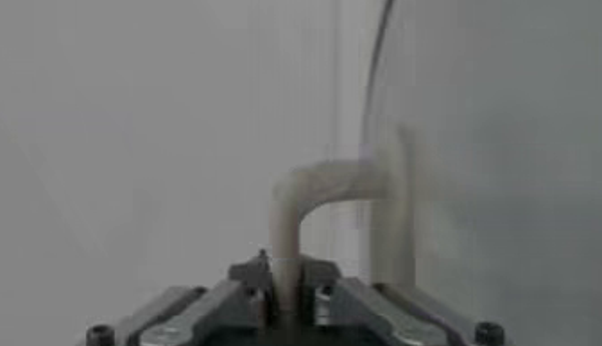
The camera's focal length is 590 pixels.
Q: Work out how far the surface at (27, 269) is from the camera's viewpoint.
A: Its depth is about 51.0 cm.
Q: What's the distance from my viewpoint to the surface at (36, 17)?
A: The surface at (36, 17) sits about 49.9 cm away.
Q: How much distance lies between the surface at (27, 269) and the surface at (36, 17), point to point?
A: About 22.6 cm.
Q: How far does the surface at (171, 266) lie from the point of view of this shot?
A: The surface at (171, 266) sits about 53.6 cm away.
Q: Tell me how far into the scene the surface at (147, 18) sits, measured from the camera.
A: 51.9 cm.
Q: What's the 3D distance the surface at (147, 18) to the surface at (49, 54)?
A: It's about 9.4 cm.
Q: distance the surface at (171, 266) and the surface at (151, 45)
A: They're about 20.1 cm apart.
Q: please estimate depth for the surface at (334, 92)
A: 55.5 cm from the camera.
